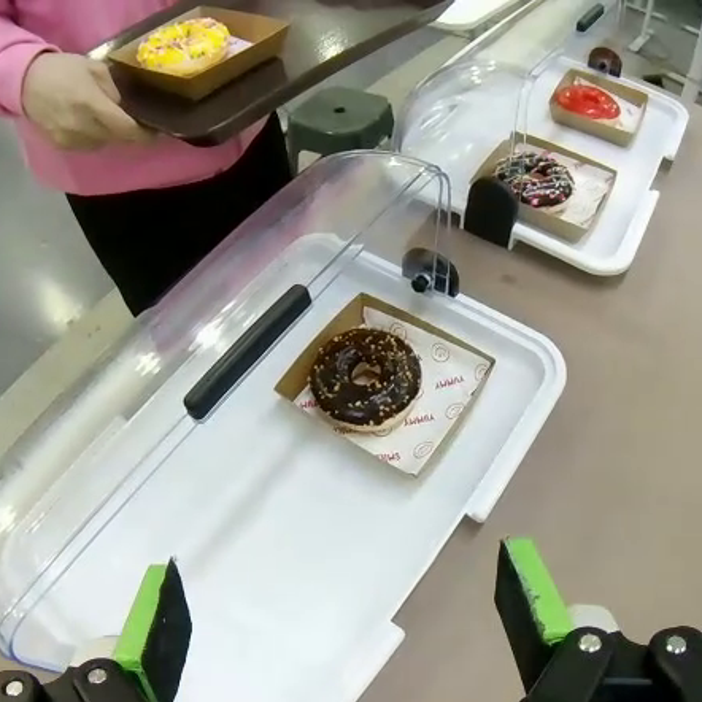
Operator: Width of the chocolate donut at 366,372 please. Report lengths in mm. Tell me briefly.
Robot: 91 mm wide.
